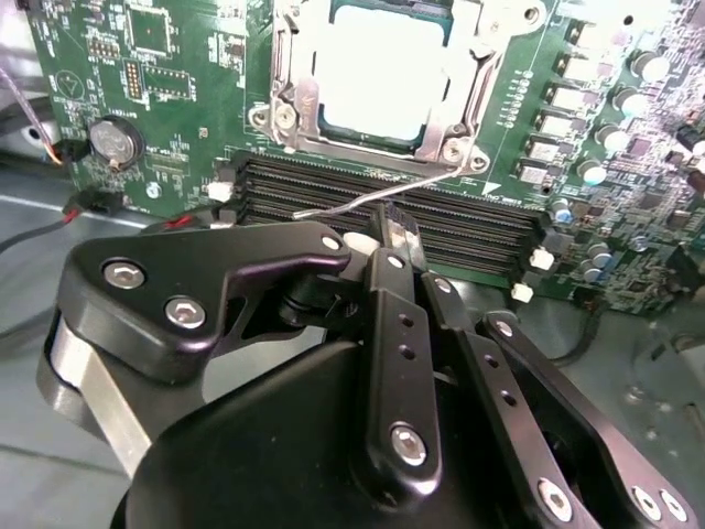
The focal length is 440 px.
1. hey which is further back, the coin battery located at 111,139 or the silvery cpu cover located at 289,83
the coin battery
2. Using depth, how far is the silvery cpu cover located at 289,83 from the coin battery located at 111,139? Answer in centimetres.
8.8 centimetres
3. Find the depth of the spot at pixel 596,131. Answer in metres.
0.169 metres
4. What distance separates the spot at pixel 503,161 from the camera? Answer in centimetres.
18.1 centimetres
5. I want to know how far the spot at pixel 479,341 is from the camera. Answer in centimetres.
10.1 centimetres
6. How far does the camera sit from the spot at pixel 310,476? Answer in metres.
0.060 metres
